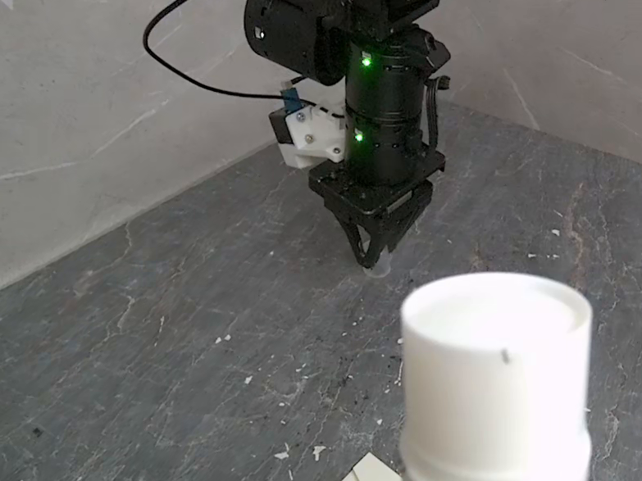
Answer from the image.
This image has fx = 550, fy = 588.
Looking at this photo, what's the depth of the white glue-stick tube at pixel (495, 428)?
a) 104mm
b) 29mm
c) 55mm
d) 16mm
c
The spot at pixel (421, 390) or the spot at pixel (421, 197): which one is farther away from the camera?
a) the spot at pixel (421, 197)
b) the spot at pixel (421, 390)
a
Distance of the spot at pixel (382, 345) from the lens?
a) 464mm
b) 835mm
a
Which of the spot at pixel (291, 351) and the spot at pixel (639, 412) is at the greater distance from the camera?
a) the spot at pixel (291, 351)
b) the spot at pixel (639, 412)
a
From this vantage point, how far off is the spot at pixel (209, 296)?
a) 939mm
b) 550mm
c) 322mm
d) 1604mm
b
Compute the depth of the spot at pixel (450, 137) in camera coordinates.
a) 719mm
b) 248mm
c) 1223mm
d) 423mm
a
How distant is the spot at pixel (291, 351) from the white glue-stick tube at pixel (495, 428)?
a) 660mm
b) 430mm
b
